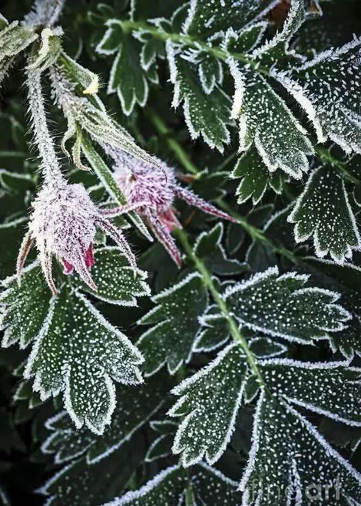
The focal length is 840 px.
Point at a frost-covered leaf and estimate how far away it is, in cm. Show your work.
Position in the image: (82, 360)
Edge pixels: (63, 285), (102, 432)
Apparent size = √((102 - 63)² + (432 - 285)²) = 152 px
True size ≈ 4.4 cm
Depth = focal length · true size / apparent size = 840 · 4.4 / 152 = 24.3 cm
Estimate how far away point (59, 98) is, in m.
0.25
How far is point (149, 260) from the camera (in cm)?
28.0
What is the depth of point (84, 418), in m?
0.24
